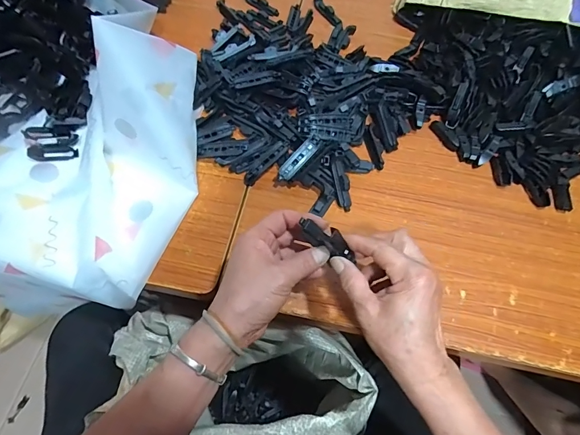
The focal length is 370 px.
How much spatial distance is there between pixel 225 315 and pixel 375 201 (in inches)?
10.39

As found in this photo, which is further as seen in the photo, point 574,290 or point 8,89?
point 8,89

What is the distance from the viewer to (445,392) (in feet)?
0.933

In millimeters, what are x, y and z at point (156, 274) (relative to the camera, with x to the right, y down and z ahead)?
(-154, 65, 427)

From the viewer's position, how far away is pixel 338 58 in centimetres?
57.2

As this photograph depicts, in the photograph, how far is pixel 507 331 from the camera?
1.352 ft

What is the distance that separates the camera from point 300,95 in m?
0.511

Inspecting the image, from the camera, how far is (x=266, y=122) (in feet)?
1.645

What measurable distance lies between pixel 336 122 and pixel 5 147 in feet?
1.417

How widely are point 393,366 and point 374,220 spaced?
21.2 cm

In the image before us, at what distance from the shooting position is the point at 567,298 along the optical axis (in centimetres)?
42.9

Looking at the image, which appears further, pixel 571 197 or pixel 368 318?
pixel 571 197

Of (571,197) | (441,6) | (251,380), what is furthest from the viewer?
(251,380)

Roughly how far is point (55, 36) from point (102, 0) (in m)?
0.140

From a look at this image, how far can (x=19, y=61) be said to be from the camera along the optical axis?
0.541 meters

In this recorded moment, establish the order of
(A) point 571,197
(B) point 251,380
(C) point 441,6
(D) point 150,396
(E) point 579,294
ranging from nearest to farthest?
1. (D) point 150,396
2. (E) point 579,294
3. (A) point 571,197
4. (C) point 441,6
5. (B) point 251,380

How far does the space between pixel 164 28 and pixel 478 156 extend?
533mm

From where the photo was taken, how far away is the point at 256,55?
1.833ft

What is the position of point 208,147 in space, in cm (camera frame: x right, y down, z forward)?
(-10.8, -9.3, 49.1)

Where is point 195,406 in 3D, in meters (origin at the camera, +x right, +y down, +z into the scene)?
(-0.077, 0.155, 0.303)

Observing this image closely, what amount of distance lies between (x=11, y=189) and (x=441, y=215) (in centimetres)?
54.0

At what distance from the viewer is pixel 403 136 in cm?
53.3

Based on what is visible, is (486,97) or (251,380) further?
(251,380)
